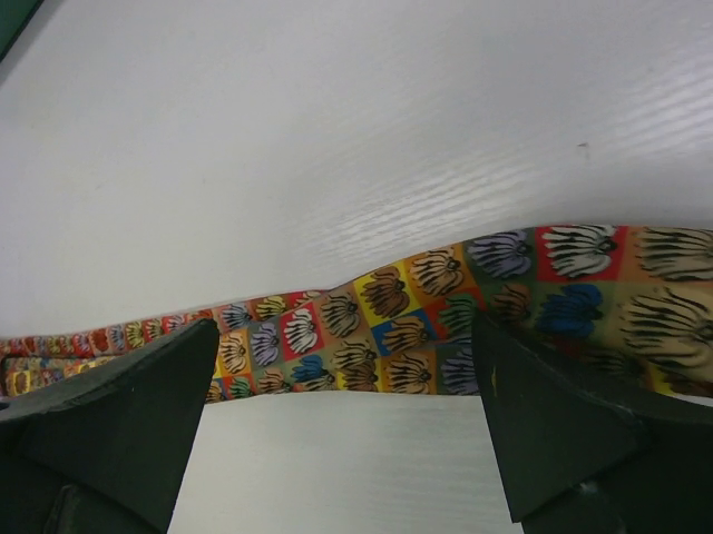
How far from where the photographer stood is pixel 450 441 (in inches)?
6.48

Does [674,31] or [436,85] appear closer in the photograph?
[674,31]

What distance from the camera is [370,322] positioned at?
165 millimetres

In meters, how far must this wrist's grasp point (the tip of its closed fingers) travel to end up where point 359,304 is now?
0.02

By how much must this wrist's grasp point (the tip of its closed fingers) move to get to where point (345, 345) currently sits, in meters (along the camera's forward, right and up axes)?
(0.024, 0.000, -0.010)

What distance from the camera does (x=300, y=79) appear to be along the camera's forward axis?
0.572 feet

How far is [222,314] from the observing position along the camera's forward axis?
217 mm

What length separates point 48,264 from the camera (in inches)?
12.35

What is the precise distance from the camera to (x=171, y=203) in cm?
22.9

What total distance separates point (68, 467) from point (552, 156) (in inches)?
5.48

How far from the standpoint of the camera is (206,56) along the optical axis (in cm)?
19.9

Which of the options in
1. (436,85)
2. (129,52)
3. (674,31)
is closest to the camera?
(674,31)

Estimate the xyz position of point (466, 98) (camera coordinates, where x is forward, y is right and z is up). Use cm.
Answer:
(14.2, 3.5, 5.6)

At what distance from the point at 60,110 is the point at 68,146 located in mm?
22

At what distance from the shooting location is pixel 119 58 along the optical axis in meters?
0.23

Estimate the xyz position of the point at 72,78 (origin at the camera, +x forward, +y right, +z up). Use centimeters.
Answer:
(25.9, -17.0, 11.4)

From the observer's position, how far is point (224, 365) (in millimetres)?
214

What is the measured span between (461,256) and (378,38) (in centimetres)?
8.3

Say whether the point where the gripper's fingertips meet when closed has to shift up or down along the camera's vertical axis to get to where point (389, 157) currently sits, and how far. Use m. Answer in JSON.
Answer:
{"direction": "up", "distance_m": 0.060}

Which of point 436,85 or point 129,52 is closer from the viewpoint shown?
point 436,85

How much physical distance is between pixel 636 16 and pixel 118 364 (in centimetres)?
15.7

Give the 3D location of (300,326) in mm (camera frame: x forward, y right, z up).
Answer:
(186, -25, -24)

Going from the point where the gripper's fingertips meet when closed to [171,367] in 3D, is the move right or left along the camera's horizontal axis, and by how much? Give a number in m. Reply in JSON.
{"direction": "left", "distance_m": 0.043}

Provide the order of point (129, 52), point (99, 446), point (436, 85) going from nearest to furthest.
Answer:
point (99, 446) < point (436, 85) < point (129, 52)

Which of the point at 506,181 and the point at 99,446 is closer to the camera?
the point at 99,446

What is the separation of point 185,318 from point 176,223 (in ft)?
0.17

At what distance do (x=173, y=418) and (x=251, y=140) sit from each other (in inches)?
4.90
